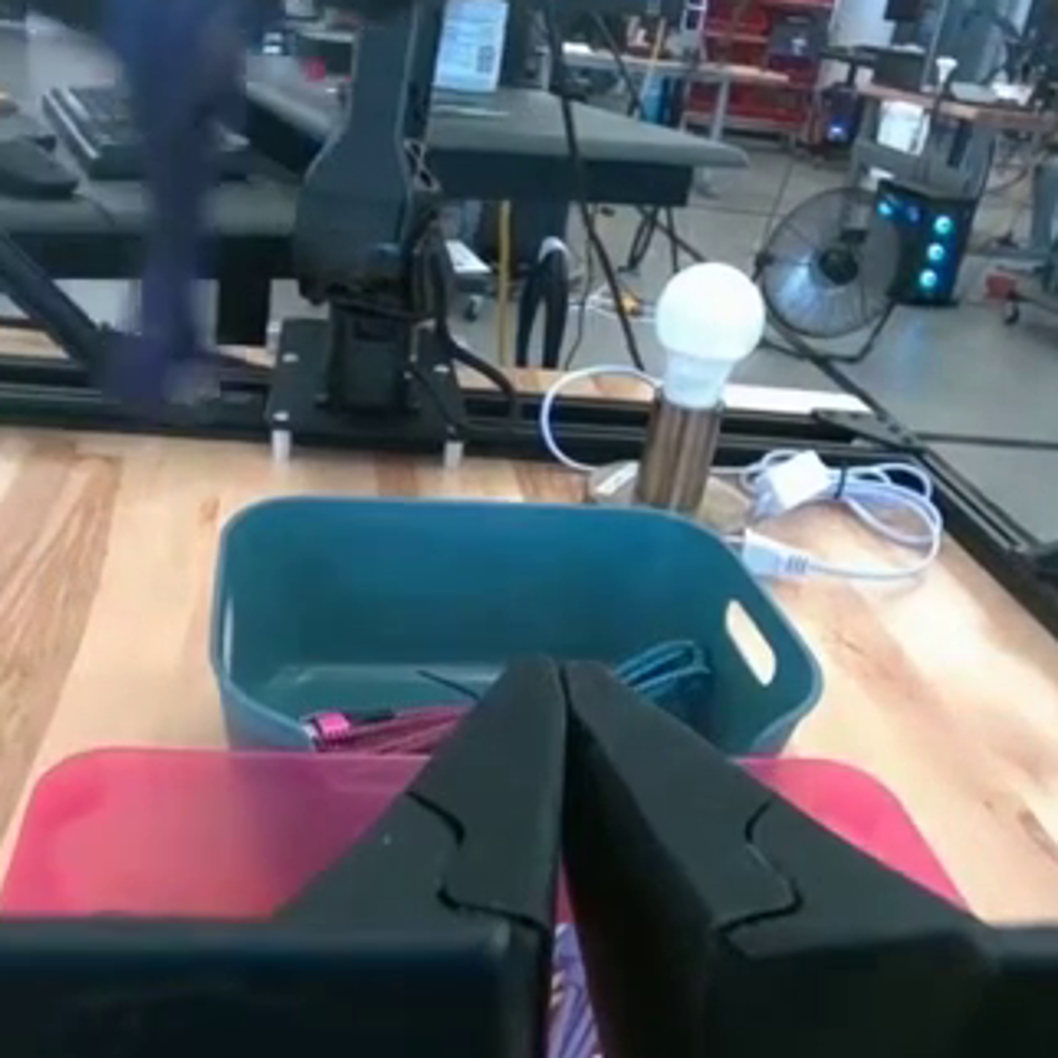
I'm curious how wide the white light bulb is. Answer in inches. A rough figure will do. Approximately 2 inches.
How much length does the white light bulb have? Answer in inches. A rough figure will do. About 3 inches, I think.
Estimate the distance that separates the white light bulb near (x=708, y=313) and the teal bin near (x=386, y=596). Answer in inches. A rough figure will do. Approximately 9 inches.
